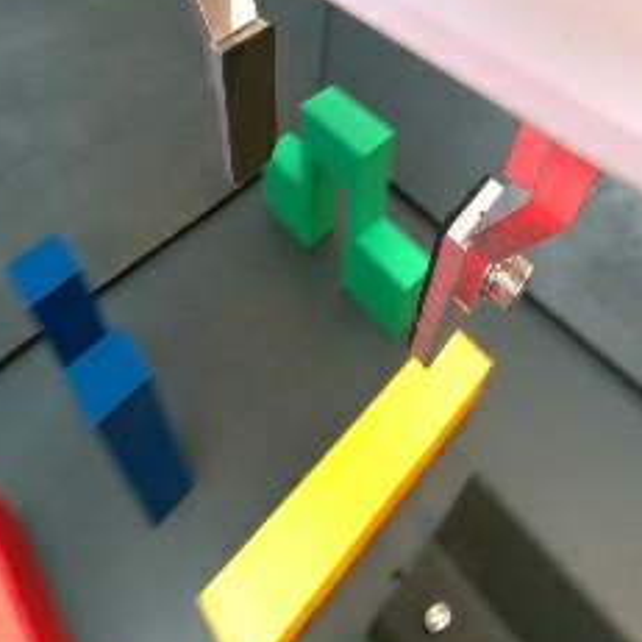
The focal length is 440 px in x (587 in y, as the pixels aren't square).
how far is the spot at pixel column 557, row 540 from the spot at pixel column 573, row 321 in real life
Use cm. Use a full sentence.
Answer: The actual distance between the spot at pixel column 573, row 321 and the spot at pixel column 557, row 540 is close to 13.2 cm.
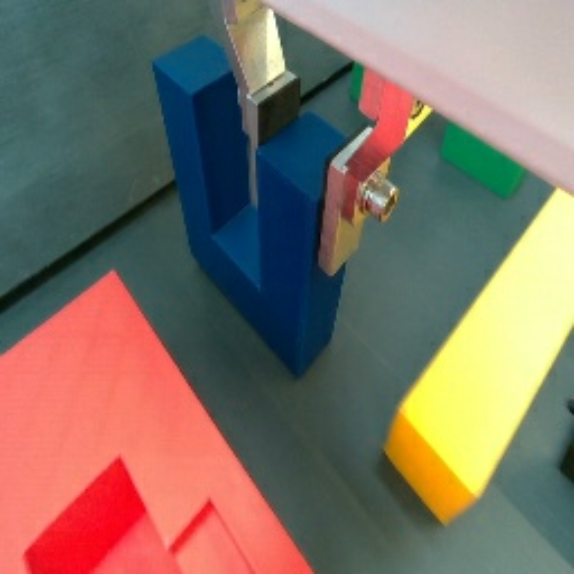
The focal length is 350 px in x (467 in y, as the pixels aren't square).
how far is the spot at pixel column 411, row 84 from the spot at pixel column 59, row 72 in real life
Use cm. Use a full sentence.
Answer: The actual distance between the spot at pixel column 59, row 72 and the spot at pixel column 411, row 84 is close to 25.2 cm.
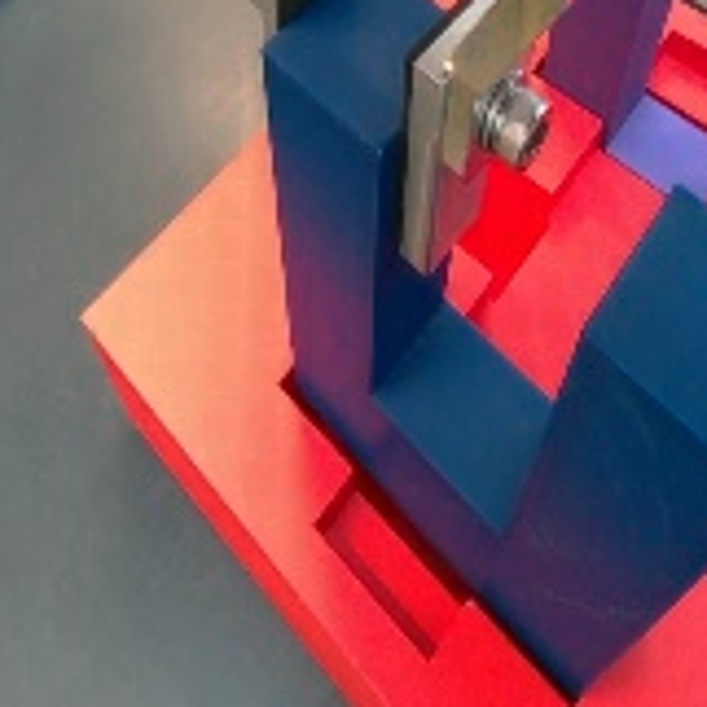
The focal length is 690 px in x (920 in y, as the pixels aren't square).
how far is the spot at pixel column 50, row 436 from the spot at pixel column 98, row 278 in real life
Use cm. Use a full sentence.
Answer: The actual distance between the spot at pixel column 98, row 278 and the spot at pixel column 50, row 436 is close to 5.7 cm.
